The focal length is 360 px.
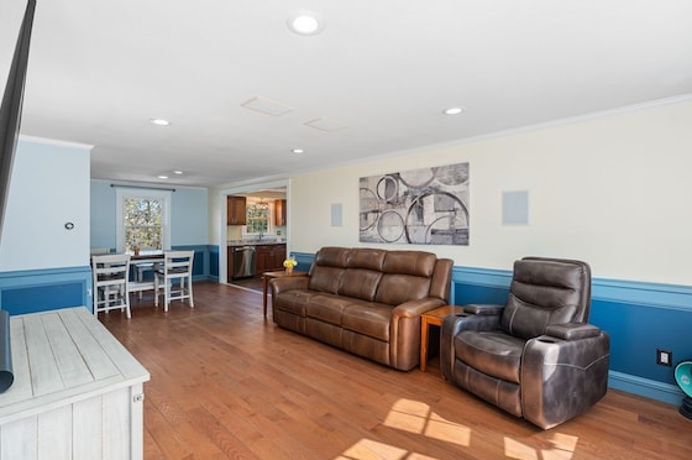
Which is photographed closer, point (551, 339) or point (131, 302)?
point (551, 339)

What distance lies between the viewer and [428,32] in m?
1.77

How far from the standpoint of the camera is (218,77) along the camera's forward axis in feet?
7.29

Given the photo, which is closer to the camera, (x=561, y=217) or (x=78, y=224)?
(x=561, y=217)

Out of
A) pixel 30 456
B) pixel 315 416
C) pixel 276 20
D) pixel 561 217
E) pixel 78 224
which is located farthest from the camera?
pixel 78 224

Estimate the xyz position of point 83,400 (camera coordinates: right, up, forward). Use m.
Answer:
(-0.83, -0.54, 1.07)

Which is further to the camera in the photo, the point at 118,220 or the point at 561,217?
the point at 118,220

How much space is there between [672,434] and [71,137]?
553 cm

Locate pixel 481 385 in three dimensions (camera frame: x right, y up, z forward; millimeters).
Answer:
(964, -1116, 2570)

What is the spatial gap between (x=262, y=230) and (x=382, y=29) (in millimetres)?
8771

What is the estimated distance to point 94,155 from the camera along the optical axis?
445cm

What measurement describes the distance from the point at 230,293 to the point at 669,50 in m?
6.51

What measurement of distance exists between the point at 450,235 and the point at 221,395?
2.75 metres

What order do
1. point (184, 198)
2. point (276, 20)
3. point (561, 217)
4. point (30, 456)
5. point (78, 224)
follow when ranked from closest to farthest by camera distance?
point (30, 456) < point (276, 20) < point (561, 217) < point (78, 224) < point (184, 198)

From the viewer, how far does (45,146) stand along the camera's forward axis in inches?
144

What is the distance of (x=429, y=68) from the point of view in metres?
2.16

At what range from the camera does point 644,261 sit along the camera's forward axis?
2.86m

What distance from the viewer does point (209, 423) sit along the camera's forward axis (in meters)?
2.26

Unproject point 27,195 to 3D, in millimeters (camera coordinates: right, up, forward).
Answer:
(-3271, 347, 3503)

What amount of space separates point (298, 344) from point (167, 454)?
1999 mm

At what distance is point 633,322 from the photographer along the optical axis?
9.51ft

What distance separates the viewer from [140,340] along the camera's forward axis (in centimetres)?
390

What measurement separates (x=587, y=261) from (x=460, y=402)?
1.63m
